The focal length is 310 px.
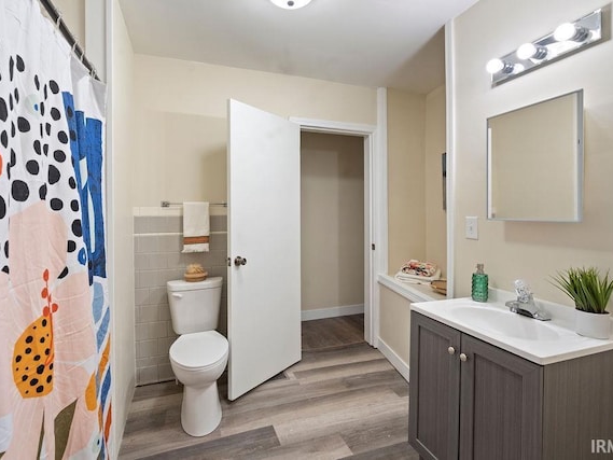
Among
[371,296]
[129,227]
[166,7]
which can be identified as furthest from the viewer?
[371,296]

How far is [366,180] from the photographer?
9.30ft

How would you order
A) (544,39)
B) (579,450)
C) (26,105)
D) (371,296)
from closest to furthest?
(26,105) < (579,450) < (544,39) < (371,296)

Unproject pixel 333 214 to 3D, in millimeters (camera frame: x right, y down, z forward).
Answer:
(326, -185, 3758)

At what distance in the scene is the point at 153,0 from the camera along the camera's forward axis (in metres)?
1.66

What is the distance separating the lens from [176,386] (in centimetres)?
223

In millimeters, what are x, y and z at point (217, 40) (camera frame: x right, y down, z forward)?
(-605, -1278, 2043)

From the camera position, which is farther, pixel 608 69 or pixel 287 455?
pixel 287 455

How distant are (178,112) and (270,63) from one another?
0.81m

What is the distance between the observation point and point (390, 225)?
2.82m

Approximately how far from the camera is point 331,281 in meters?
3.78

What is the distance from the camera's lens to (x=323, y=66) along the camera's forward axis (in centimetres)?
240

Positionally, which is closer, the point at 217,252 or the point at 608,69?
the point at 608,69

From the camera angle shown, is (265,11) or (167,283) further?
(167,283)

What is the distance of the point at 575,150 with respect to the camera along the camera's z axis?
4.19ft

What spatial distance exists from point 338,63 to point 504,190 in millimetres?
1538

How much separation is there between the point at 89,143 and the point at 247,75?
5.29ft

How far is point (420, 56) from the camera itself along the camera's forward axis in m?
2.28

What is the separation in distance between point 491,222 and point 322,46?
5.22ft

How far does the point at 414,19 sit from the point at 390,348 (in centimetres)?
240

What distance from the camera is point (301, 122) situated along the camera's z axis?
258 centimetres

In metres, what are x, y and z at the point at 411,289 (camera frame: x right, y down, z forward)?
(0.79, 0.45, 2.33)

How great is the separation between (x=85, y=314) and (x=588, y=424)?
5.74ft
